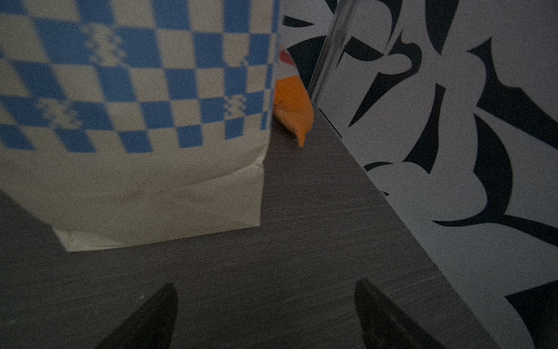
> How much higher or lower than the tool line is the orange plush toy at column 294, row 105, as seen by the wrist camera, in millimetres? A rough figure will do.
up: 43mm
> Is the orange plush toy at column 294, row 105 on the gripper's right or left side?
right
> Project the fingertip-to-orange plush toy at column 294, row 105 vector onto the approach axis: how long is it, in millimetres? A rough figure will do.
around 264mm
